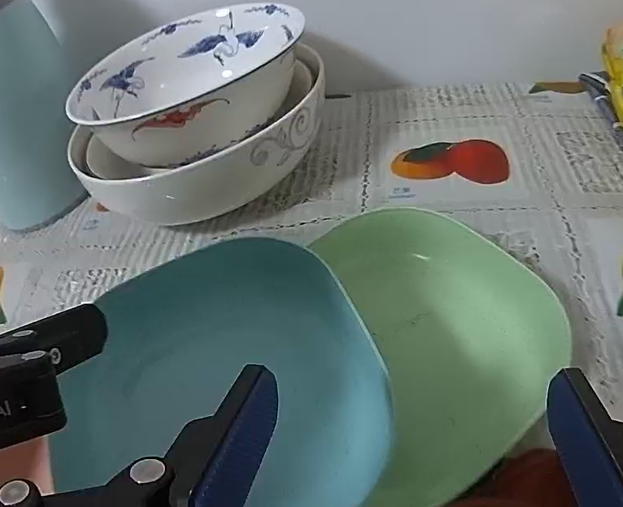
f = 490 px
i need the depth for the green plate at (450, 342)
23.2 centimeters.
